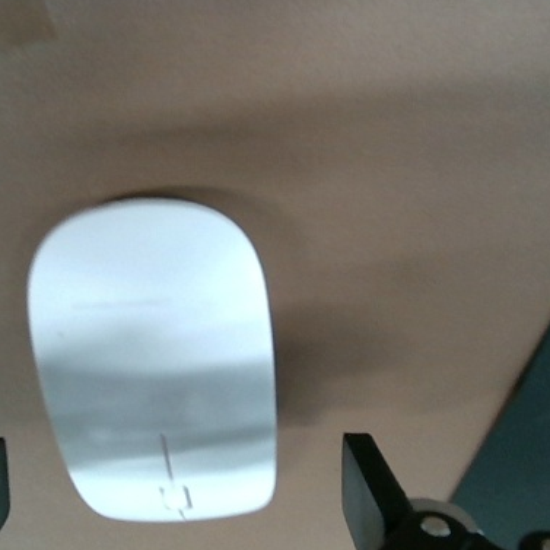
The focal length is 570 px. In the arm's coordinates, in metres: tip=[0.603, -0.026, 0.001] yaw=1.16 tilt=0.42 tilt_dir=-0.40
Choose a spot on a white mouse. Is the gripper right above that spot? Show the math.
White mouse: pixel (153, 358)
Going straight down, the gripper lands at: (177, 446)
Offset right in the picture ≈ -0.004 m
Offset up in the picture ≈ 0.039 m
Picture right, in the arm's axes = (cos(yaw), sin(yaw)) = (cos(1.16), sin(1.16)) = (0.399, 0.917)
Picture up, in the arm's axes = (-sin(yaw), cos(yaw)) = (-0.917, 0.399)
Move = offset right · picture right + offset up · picture up = -0.004 · (0.399, 0.917) + 0.039 · (-0.917, 0.399) = (-0.037, 0.012) m
New position = tip + move = (0.603, -0.026) + (-0.037, 0.012) = (0.566, -0.014) m
Distance to move = √((-0.037)² + 0.012²) = 0.039 m
Lined up (within 0.02 m)? 0.039 ≥ 0.02, so no
